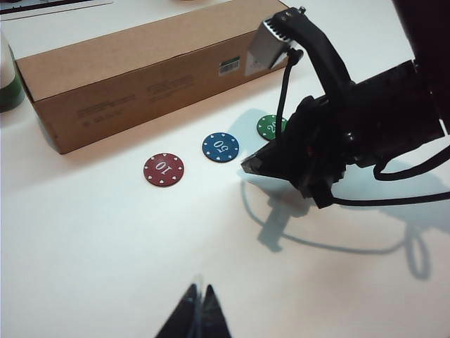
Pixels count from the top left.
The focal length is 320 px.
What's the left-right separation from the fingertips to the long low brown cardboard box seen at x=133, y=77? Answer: left: 0.084 m
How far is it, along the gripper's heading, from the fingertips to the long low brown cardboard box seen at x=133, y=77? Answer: 0.235 m
